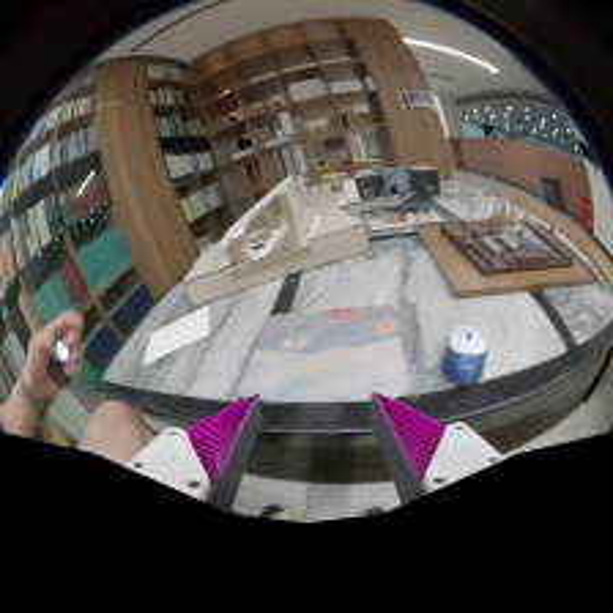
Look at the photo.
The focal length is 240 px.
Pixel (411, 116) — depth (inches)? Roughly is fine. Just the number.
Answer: 76
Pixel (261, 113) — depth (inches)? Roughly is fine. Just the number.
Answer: 87
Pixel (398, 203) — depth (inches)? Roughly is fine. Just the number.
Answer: 30
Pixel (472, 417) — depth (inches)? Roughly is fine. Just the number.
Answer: 9
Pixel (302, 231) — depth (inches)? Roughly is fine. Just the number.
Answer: 25
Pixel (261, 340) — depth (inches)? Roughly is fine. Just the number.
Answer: 18
